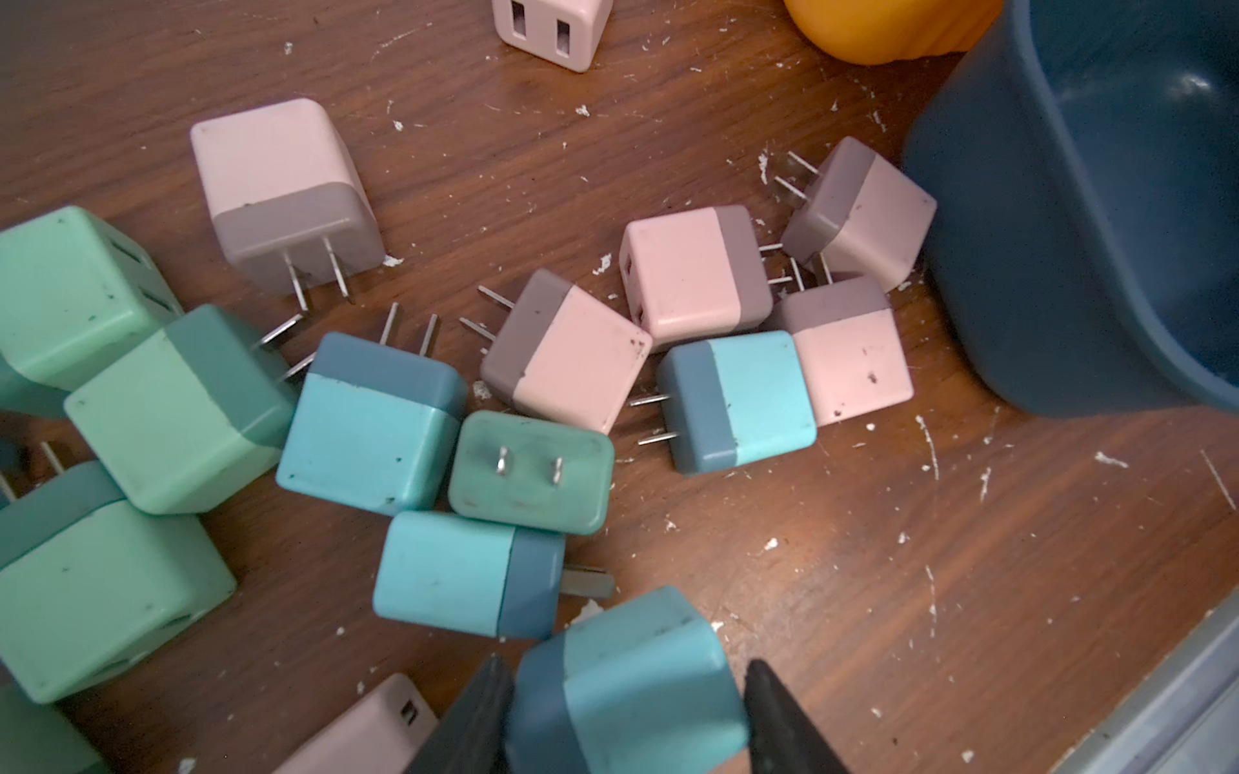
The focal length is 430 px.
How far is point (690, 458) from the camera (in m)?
0.145
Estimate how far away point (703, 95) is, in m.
0.193
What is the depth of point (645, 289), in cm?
14.7
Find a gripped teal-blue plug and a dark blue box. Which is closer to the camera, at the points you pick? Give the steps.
Gripped teal-blue plug: pixel (638, 697), depth ≈ 7.7 cm
Dark blue box: pixel (992, 269), depth ≈ 16.2 cm
Depths: 7.7 < 16.2
Closer to the camera: gripped teal-blue plug
